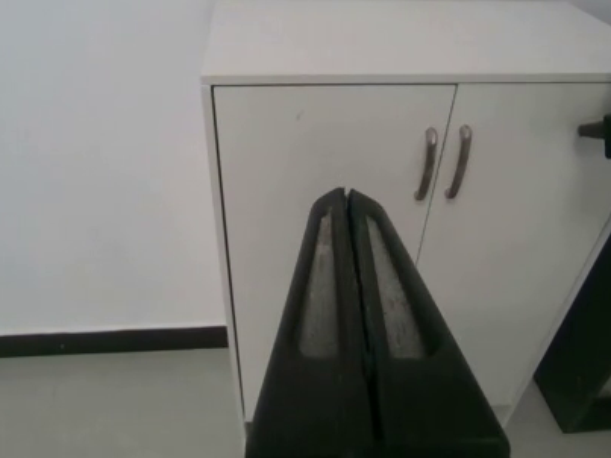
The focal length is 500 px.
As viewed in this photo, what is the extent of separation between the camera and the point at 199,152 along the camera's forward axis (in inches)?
34.32

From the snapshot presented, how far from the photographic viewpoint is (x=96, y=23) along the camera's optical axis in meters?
0.73

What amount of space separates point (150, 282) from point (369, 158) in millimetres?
673

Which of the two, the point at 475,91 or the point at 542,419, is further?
the point at 542,419

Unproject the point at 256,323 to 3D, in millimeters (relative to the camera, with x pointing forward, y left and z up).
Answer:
(723, 70, -137)

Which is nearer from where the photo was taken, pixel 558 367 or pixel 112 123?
pixel 112 123

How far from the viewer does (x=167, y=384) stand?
44.56 inches

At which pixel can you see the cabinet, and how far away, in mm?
[323,176], 570 mm

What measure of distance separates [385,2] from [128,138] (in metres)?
0.47

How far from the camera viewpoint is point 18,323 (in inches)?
43.85

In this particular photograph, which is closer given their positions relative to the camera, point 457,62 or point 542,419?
point 457,62

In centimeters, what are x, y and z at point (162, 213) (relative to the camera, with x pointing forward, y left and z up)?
(95.0, 27.1, 3.1)

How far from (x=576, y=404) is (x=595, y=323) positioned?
18.8 cm

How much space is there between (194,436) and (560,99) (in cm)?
93.2

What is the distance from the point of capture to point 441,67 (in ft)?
1.70

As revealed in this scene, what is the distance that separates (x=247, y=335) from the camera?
2.423 feet

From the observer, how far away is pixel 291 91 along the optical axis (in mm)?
499

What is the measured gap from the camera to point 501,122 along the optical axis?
1.825ft
